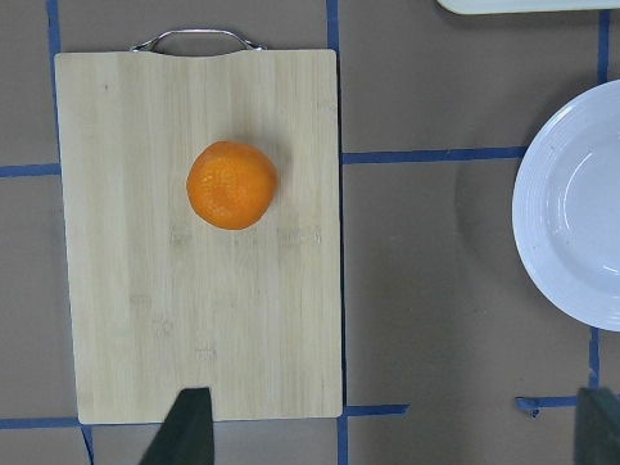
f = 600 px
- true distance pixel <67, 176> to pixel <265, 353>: 9.3 inches
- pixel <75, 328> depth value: 21.7 inches
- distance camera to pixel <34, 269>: 21.7 inches
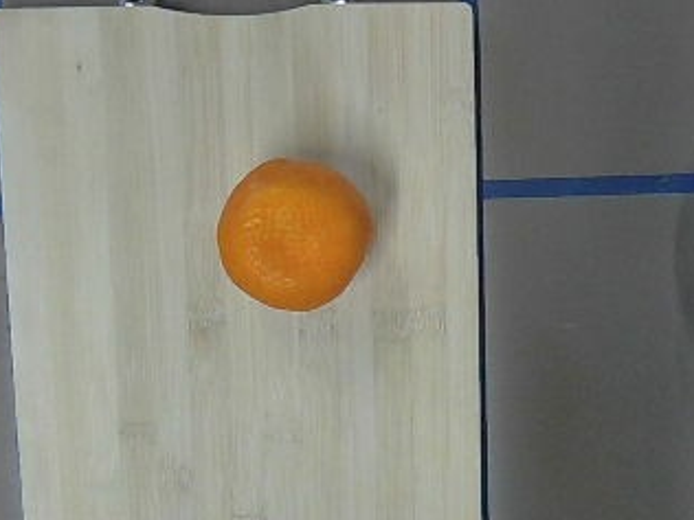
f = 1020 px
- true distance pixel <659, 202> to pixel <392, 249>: 5.7 inches
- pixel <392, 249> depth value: 20.9 inches
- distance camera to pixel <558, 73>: 20.5 inches
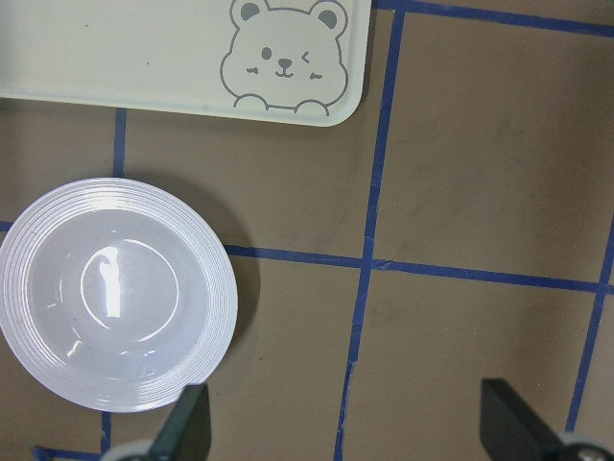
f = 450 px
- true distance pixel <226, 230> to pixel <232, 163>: 2.5 inches
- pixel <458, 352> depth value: 17.8 inches
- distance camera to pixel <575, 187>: 16.7 inches
